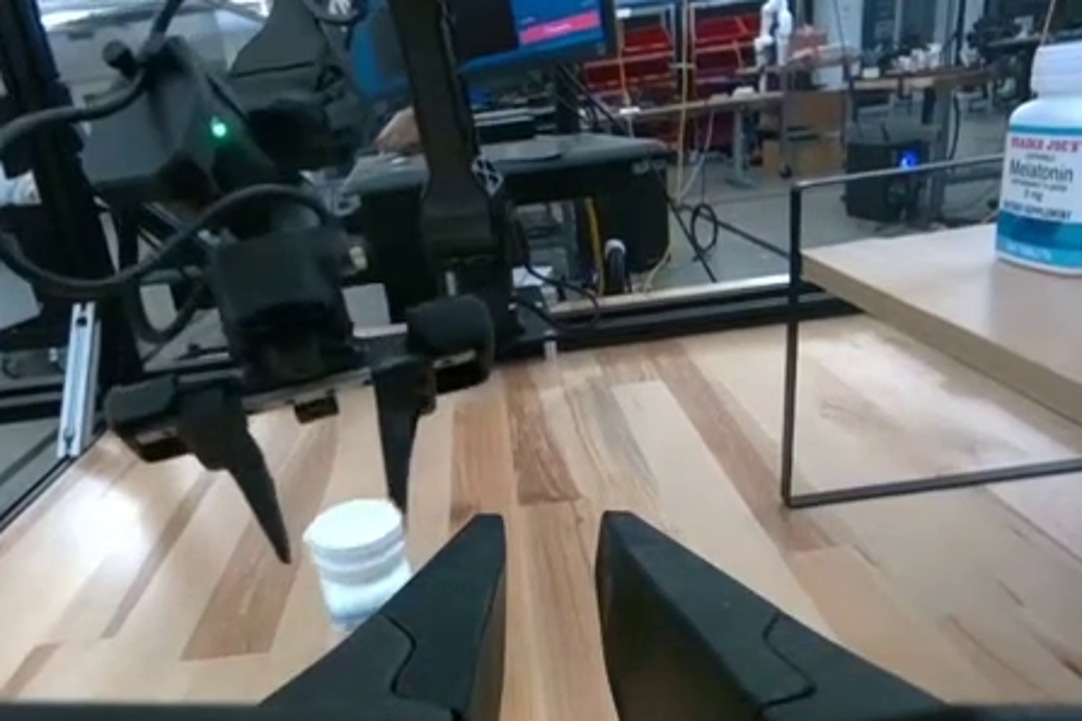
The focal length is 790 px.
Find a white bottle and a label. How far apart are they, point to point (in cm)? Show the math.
White bottle: at (354, 538), depth ≈ 31.4 cm
Label: at (1063, 170), depth ≈ 28.7 cm
Difference in the image plane ≈ 29.9 cm
Depth difference = 31.4 - 28.7 = 2.7 cm
Total distance = √(difference in the image plane² + depth difference²) = √(29.9² + 2.7²) = 30.0 cm
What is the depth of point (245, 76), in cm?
41.9
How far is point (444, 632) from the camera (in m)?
0.070
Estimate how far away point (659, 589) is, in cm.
8.4
